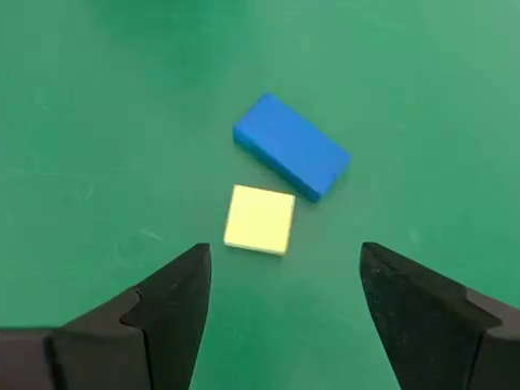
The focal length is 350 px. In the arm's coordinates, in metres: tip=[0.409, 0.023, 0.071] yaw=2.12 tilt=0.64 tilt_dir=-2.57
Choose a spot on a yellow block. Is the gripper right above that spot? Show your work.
Yellow block: pixel (260, 220)
Where the gripper would land: (274, 273)
Gap right in the picture ≈ -0.007 m
Gap up in the picture ≈ 0.024 m
Picture right, in the arm's axes = (cos(yaw), sin(yaw)) = (cos(2.12), sin(2.12)) = (-0.522, 0.853)
Picture up, in the arm's axes = (-sin(yaw), cos(yaw)) = (-0.853, -0.522)
Move = gap right · picture right + gap up · picture up = -0.007 · (-0.522, 0.853) + 0.024 · (-0.853, -0.522) = (-0.017, -0.018) m
Target = tip + move = (0.409, 0.023) + (-0.017, -0.018) = (0.392, 0.005) m
Distance to move = √((-0.017)² + (-0.018)²) = 0.025 m
Lined up (within 0.02 m)? 0.025 ≥ 0.02, so no
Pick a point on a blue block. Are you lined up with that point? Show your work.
Blue block: pixel (289, 145)
Where the gripper would land: (274, 273)
Gap right in the picture ≈ 0.008 m
Gap up in the picture ≈ 0.065 m
Picture right, in the arm's axes = (cos(yaw), sin(yaw)) = (cos(2.12), sin(2.12)) = (-0.522, 0.853)
Picture up, in the arm's axes = (-sin(yaw), cos(yaw)) = (-0.853, -0.522)
Move = gap right · picture right + gap up · picture up = 0.008 · (-0.522, 0.853) + 0.065 · (-0.853, -0.522) = (-0.060, -0.027) m
Target = tip + move = (0.409, 0.023) + (-0.060, -0.027) = (0.349, -0.004) m
Distance to move = √((-0.060)² + (-0.027)²) = 0.066 m
Lined up (within 0.02 m)? 0.066 ≥ 0.02, so no
